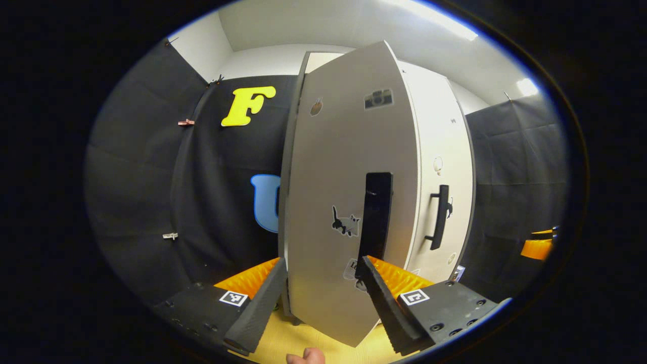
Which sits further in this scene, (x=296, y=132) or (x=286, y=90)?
(x=286, y=90)

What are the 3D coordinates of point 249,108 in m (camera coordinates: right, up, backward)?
(-0.431, 0.496, -0.778)

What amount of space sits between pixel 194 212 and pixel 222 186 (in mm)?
231

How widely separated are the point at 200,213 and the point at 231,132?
518 millimetres

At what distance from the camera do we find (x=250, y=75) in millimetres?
796

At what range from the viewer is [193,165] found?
65.7 centimetres

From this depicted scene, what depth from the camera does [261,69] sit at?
81.3 centimetres

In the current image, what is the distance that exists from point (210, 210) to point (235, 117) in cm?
59.9

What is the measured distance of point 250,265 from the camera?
69.9cm

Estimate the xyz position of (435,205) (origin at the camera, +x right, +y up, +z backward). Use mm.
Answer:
(162, -34, -190)

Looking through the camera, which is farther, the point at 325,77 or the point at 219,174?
the point at 219,174

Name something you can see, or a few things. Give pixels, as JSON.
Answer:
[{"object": "black handle", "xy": [376, 218]}]

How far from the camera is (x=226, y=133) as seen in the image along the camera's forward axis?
73.1 centimetres

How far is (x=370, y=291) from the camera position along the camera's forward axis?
0.097 metres

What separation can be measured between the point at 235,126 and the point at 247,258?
0.812 m

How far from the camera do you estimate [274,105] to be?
2.626 feet

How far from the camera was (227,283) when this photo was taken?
0.250 feet
